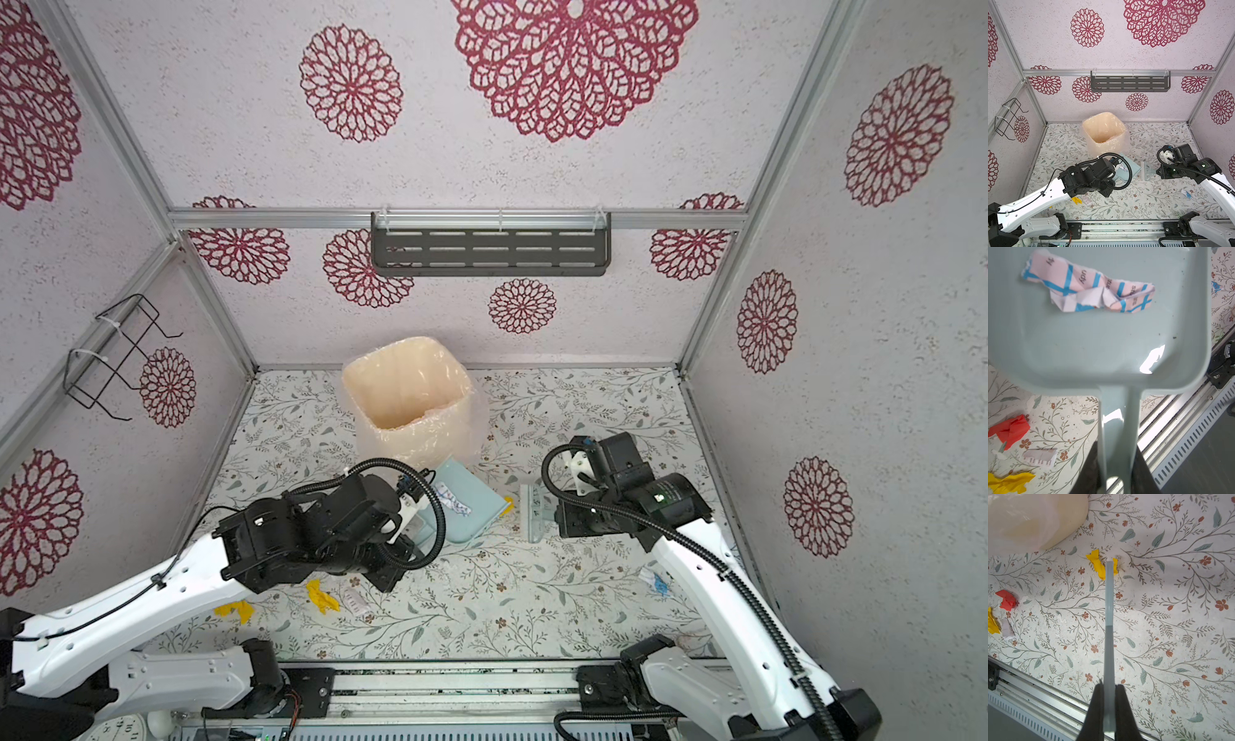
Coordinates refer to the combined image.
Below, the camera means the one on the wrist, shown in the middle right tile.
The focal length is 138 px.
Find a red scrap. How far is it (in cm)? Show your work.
Position in the image: (1010, 430)
Opposite edges: (1002, 422), (1017, 441)
Span in the image = sqrt((1017 - 1002)**2 + (441 - 422)**2) = 24 px
Real span ~ 4.2 cm
Depth = focal length * real span / span in the image = 138 * 4.2 / 24 = 24.2 cm
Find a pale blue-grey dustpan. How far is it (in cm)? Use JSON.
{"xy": [1100, 336], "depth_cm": 9.2}
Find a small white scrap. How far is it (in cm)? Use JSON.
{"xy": [1039, 457], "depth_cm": 26.4}
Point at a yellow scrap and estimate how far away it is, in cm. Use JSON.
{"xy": [1007, 482], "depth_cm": 25.3}
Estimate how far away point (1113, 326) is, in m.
0.093
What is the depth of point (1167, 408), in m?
0.335
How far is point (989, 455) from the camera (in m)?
0.259
